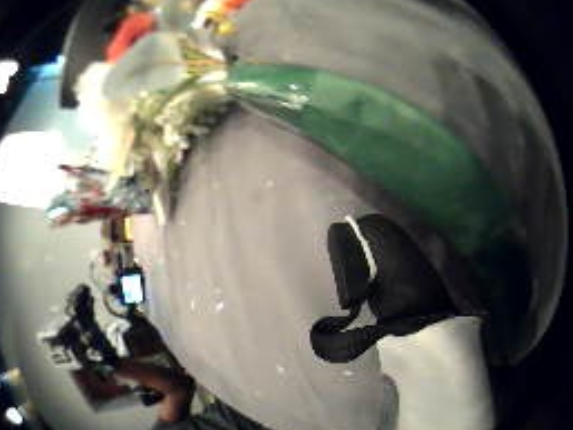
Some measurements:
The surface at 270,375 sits 9.8 cm from the camera.
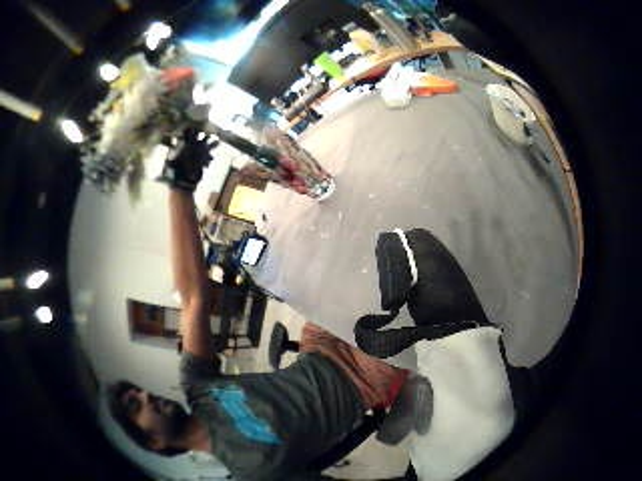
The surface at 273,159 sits 31.1 cm from the camera.
